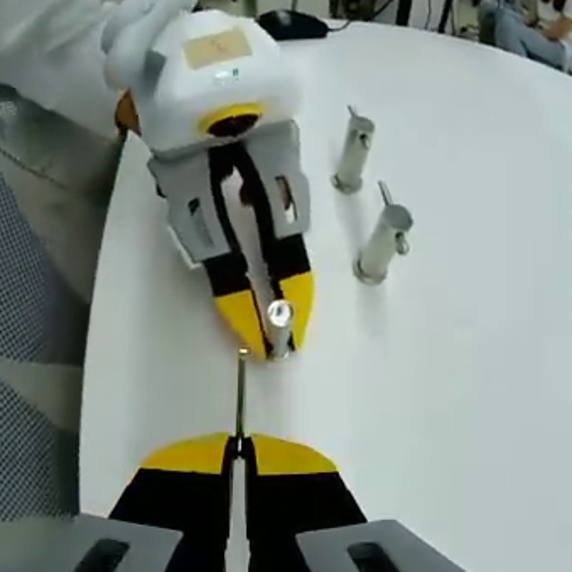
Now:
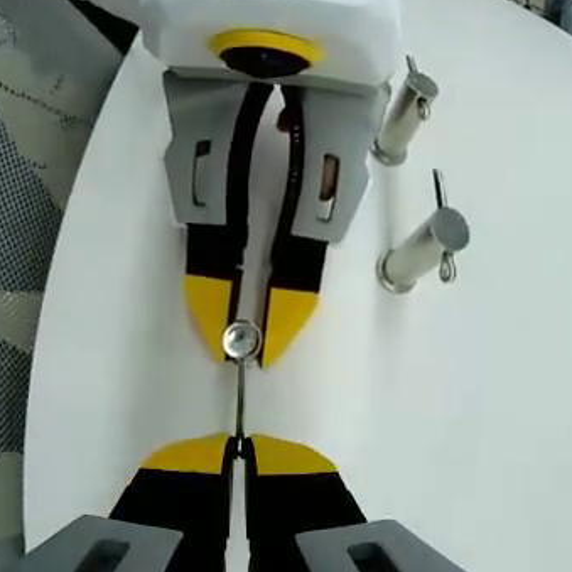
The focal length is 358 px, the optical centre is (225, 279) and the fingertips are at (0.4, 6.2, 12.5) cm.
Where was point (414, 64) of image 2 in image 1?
[355, 111]
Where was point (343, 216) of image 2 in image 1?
[304, 213]
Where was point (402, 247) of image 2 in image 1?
[368, 245]
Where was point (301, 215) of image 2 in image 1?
[277, 223]
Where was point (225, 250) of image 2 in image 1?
[236, 269]
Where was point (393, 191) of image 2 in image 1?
[358, 212]
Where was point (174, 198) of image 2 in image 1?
[186, 246]
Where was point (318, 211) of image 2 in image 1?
[286, 218]
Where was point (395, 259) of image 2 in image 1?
[366, 256]
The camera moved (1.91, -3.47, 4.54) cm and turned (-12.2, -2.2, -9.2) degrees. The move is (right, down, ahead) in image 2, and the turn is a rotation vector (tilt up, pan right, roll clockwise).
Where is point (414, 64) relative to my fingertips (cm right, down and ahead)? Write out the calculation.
Same point in image 1: (355, 111)
Lens distortion: too large to triangulate
Estimated depth: about 15.5 cm
Right of the camera: about 10.7 cm
Down from the camera: about -12.2 cm
From the fingertips = (right, down, depth) - fingertips = (10.7, -12.2, 15.5) - (0.4, 6.2, 12.5) = (10.3, -18.4, 3.0) cm
Would the fingertips close on that exact spot? no
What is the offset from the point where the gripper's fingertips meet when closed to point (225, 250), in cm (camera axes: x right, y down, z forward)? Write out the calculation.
Same point in image 1: (236, 269)
Lens distortion: small
With the camera's turn undone = (236, 269) rotated by (12.2, 2.2, 9.2) degrees = (258, 194)
Shift in y = 194 - 250 = -56 px
Pixels from centre = 194 - 279 = -85 px
Depth = (focal length * move down - pixels from centre * move ahead) / shift = (358 * (-3.47) - (-85) * 4.54) / (-56) = (-1242.26 - (-385.9)) / (-56) = -856.36 / (-56) = 15.3 cm
Right of the camera = (x - centre x) * depth / focal length = (225 - 225) * 15.3 / 358 = 0.0 cm
Down from the camera = (y - centre y) * depth / focal length = (250 - 279) * 15.3 / 358 = -1.2 cm
From the fingertips = (right, down, depth) - fingertips = (0.0, -1.2, 15.3) - (0.4, 6.2, 12.5) = (-0.4, -7.4, 2.8) cm
Would the fingertips close on that exact spot? no
